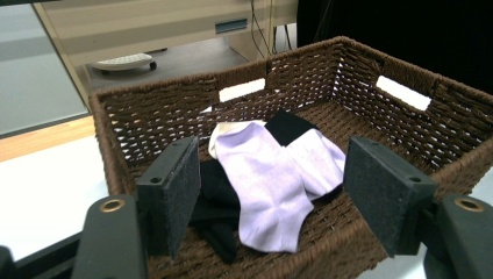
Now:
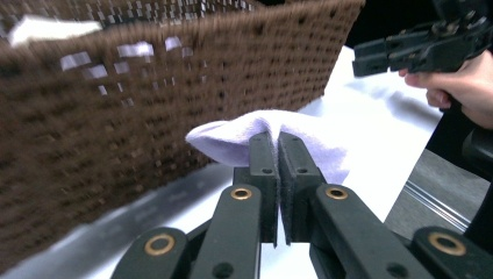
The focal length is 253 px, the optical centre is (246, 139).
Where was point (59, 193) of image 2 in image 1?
out of view
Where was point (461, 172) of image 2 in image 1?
out of view
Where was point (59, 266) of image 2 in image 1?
out of view
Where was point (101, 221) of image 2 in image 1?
out of view
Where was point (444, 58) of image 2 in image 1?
out of view
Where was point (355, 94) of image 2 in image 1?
out of view
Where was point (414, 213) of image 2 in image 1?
out of view
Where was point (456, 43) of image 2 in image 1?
out of view
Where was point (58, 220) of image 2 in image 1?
out of view
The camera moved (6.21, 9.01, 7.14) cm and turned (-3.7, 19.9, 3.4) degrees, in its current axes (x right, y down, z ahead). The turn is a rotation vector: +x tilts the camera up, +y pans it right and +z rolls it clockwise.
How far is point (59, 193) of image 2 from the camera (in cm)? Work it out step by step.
Same point in image 1: out of view, so can't triangulate
Depth ≈ 12.8 cm
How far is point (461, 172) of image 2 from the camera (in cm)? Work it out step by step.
Same point in image 1: out of view, so can't triangulate
Depth ≈ 128.0 cm
